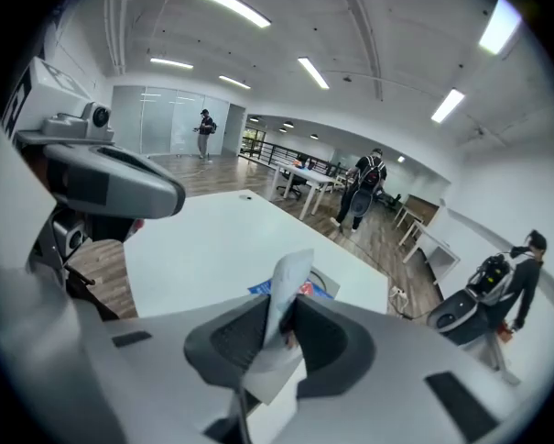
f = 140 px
the spot at pixel (184, 245)-to-spot at pixel (216, 179) depth gap - 104in
the spot at pixel (257, 263)-to-spot at pixel (411, 260) depth gap - 70in
the spot at pixel (237, 265)-to-spot at pixel (372, 183) depth gap - 63in
the spot at pixel (248, 212) z distance from camera - 22in
direct distance the spot at pixel (184, 245)–the spot at pixel (216, 179) - 120in
3D dist the spot at pixel (237, 265) to the spot at pixel (248, 212) - 11in
Euclidean distance the spot at pixel (372, 183) to the spot at pixel (411, 260) - 77in
